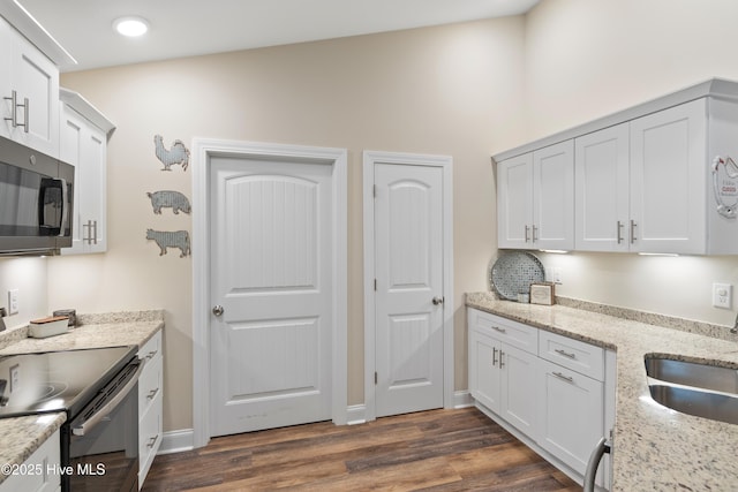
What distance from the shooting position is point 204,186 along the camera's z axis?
2639 mm

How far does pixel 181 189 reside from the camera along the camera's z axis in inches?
103

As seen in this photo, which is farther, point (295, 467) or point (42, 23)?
point (295, 467)

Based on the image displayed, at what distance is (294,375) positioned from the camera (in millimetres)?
2949

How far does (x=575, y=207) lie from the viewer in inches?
101

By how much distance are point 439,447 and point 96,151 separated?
2.87 meters

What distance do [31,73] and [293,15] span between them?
1.43 m

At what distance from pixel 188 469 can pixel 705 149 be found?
3290 millimetres

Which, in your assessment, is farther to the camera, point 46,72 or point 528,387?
point 528,387

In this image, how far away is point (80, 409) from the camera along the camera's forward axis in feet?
4.37

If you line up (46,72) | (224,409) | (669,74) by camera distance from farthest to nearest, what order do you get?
(224,409) > (669,74) > (46,72)

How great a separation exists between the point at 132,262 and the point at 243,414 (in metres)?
1.32

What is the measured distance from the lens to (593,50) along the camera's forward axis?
9.21 feet

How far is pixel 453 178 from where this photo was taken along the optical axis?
323 cm

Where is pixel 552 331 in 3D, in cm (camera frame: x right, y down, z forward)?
(109, 51, 232)

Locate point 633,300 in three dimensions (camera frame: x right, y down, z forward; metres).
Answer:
(1.69, 0.35, 2.50)

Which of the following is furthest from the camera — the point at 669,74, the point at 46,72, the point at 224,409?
the point at 224,409

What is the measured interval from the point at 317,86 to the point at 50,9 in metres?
1.56

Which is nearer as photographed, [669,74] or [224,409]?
[669,74]

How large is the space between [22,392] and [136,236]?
4.45ft

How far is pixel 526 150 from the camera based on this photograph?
2.96m

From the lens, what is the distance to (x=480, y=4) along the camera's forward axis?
2.98 metres

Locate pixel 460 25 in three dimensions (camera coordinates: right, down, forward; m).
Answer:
(0.76, -1.83, 3.24)
